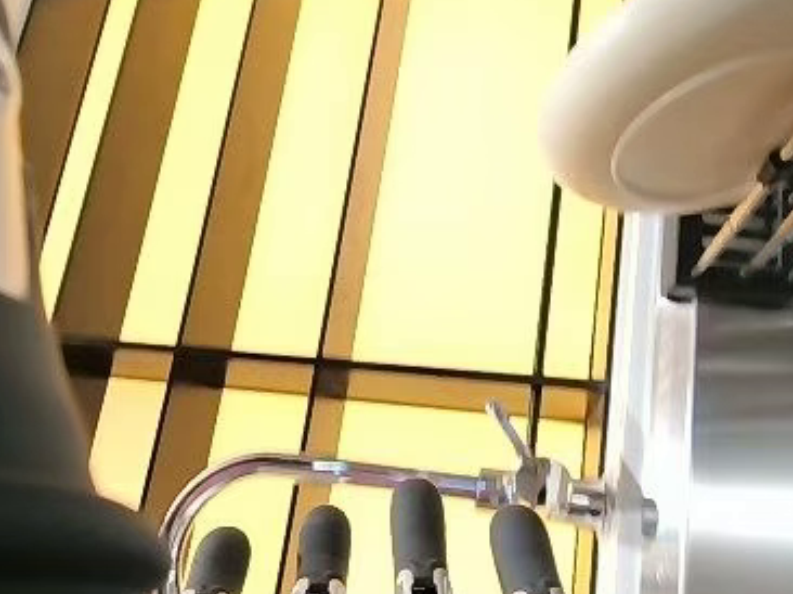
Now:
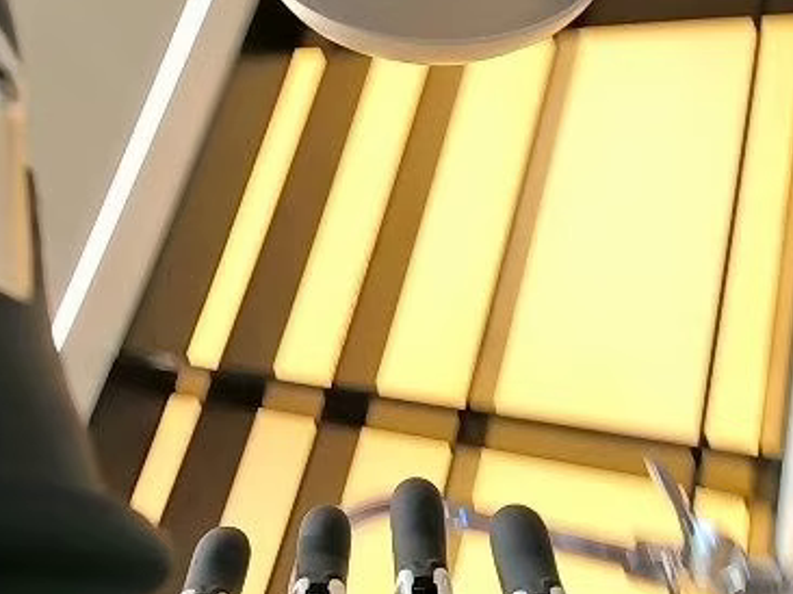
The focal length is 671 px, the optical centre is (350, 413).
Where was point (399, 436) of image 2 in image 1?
[260, 394]
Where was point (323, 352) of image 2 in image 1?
[168, 313]
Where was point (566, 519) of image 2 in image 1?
[425, 463]
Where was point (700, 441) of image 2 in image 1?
[539, 375]
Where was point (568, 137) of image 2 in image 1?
[404, 78]
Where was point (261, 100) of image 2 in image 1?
[80, 38]
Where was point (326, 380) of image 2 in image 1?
[170, 339]
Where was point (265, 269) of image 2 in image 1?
[99, 224]
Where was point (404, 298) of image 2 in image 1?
[252, 250]
